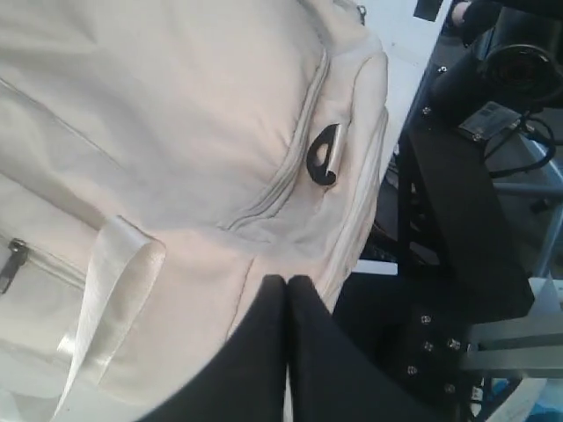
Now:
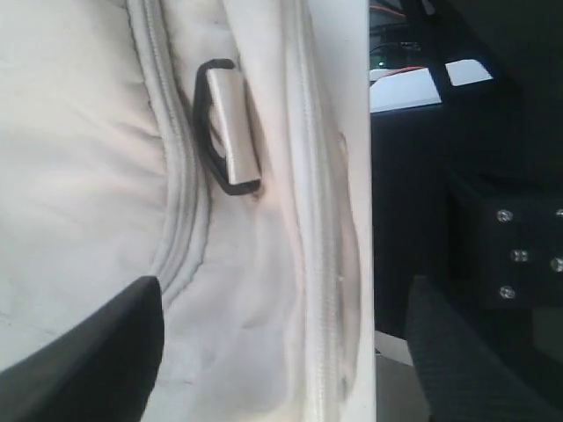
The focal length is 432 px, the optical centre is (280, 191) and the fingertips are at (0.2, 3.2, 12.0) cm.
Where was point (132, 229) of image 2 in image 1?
[244, 185]
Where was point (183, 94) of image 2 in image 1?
[308, 135]
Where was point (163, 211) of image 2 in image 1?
[267, 183]
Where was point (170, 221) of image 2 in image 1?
[268, 189]
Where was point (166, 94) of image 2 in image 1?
[304, 131]
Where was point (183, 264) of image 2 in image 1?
[265, 210]
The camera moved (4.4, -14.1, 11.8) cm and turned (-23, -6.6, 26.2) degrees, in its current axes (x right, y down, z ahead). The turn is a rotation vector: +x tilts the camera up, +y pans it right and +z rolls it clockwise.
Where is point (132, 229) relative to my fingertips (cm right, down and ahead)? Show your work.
Same point in image 1: (244, 185)
Lens distortion: small
With the camera's turn undone = (244, 185) rotated by (23, 6.6, -26.2) degrees = (251, 14)
Shift in y = 14 - 229 = -215 px
Pixels from centre = 14 - 191 = -177 px
Depth = (focal length · move down - pixels from centre · move ahead) / shift = (432 · (-14.1) - (-177) · 11.8) / (-215) = (-6091.2 - (-2088.6)) / (-215) = -4002.6 / (-215) = 18.6 cm
Right of the camera = (x - centre x) · depth / focal length = (132 - 280) · 18.6 / 432 = -6.4 cm
Down from the camera = (y - centre y) · depth / focal length = (229 - 191) · 18.6 / 432 = 1.6 cm
Offset = (right, down, depth) - fingertips = (-6.4, 1.6, 18.6) - (0.2, 3.2, 12.0) = (-6.6, -1.6, 6.6) cm
Is that point where the fingertips would close? no
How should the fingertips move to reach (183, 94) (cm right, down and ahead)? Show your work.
Same point in image 1: (308, 135)
Lens distortion: small
With the camera's turn undone = (308, 135) rotated by (23, 6.6, -26.2) degrees = (289, -78)
Shift in y = -78 - 94 = -172 px
Pixels from centre = -78 - 191 = -269 px
Depth = (focal length · move down - pixels from centre · move ahead) / shift = (432 · (-14.1) - (-269) · 11.8) / (-172) = (-6091.2 - (-3174.2)) / (-172) = -2917 / (-172) = 17.0 cm
Right of the camera = (x - centre x) · depth / focal length = (183 - 280) · 17.0 / 432 = -3.8 cm
Down from the camera = (y - centre y) · depth / focal length = (94 - 191) · 17.0 / 432 = -3.8 cm
Offset = (right, down, depth) - fingertips = (-3.8, -3.8, 17.0) - (0.2, 3.2, 12.0) = (-4.0, -7.0, 5.0) cm
Is that point where the fingertips would close? no
